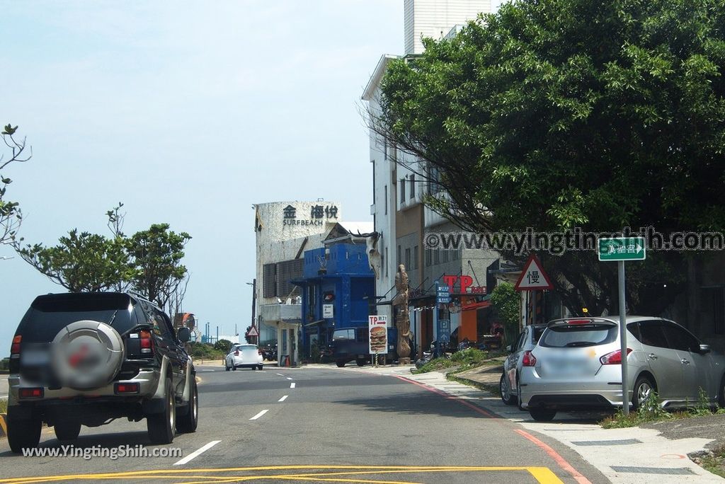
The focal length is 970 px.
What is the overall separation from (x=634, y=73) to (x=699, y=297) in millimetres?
8558

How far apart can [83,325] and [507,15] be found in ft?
36.9

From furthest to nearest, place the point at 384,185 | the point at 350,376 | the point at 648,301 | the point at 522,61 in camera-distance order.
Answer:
1. the point at 384,185
2. the point at 350,376
3. the point at 648,301
4. the point at 522,61

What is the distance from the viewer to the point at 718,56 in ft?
53.7

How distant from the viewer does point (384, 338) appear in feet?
156

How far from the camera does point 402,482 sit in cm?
896

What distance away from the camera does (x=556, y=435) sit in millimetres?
13344

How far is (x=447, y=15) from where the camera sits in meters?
55.7

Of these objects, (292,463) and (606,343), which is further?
(606,343)

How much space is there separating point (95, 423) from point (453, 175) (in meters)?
11.6

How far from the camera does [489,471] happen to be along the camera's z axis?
9664 millimetres

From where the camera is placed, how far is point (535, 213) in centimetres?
1741

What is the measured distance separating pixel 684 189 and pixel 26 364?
1138cm

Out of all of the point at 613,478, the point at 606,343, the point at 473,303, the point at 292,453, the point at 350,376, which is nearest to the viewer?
the point at 613,478

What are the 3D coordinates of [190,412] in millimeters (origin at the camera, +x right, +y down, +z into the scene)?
(-2523, 2513, 14203)

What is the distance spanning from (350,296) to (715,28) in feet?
172

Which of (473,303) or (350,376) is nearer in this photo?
(350,376)

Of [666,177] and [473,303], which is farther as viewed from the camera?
[473,303]

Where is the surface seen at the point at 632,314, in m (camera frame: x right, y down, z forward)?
(5.91, 1.59, 21.14)

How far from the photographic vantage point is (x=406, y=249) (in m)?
58.1

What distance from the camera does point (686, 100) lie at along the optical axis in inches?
632

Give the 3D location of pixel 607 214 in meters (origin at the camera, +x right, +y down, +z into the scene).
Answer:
(4.26, -0.47, 16.81)

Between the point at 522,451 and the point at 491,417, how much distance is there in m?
5.05
